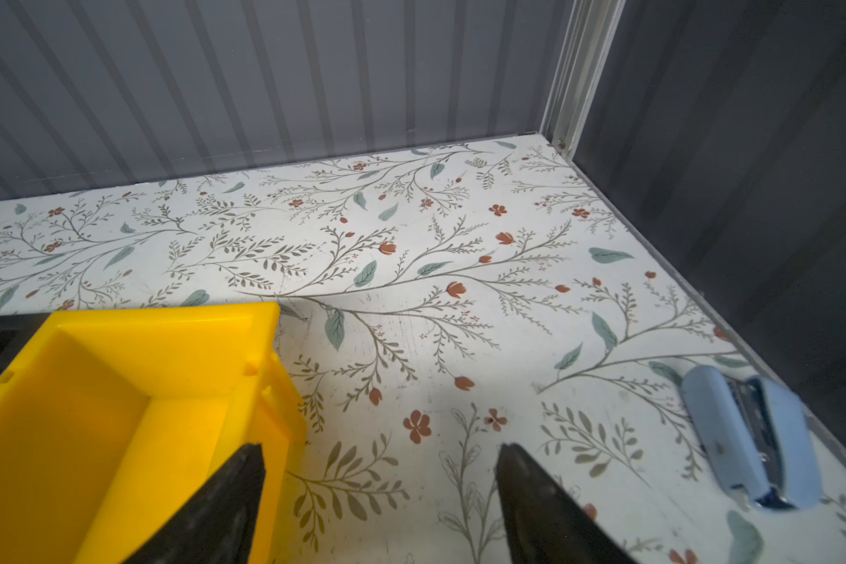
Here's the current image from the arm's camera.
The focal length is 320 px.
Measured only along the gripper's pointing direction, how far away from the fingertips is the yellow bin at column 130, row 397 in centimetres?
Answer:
approximately 8.2 cm
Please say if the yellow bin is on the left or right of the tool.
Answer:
left
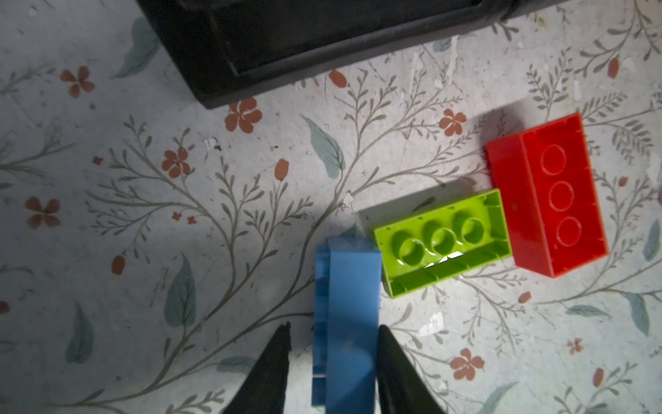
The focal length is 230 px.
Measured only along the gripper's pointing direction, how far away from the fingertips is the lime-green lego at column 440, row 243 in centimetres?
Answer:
approximately 3.1 cm
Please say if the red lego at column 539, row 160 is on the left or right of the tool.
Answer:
right
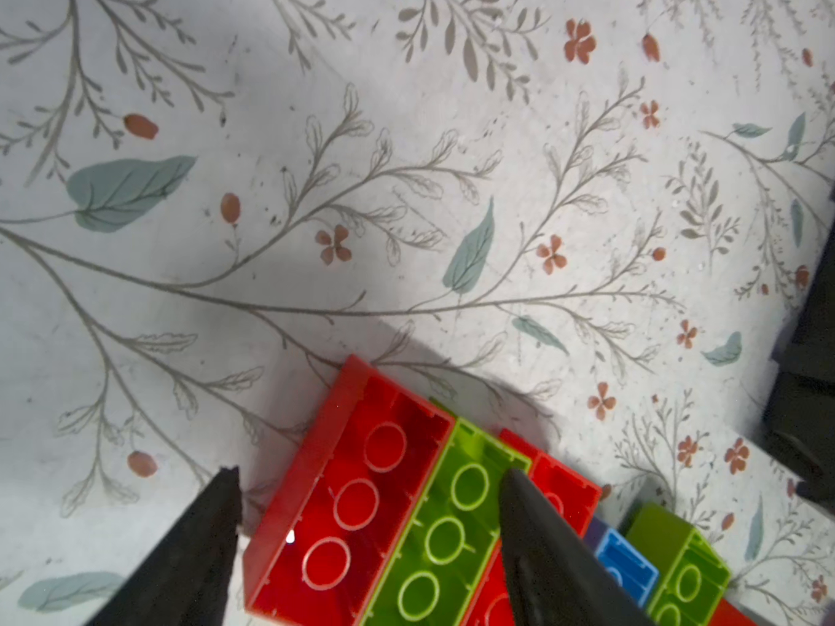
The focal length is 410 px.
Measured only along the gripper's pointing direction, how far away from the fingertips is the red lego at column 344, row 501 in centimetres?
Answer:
approximately 1.1 cm
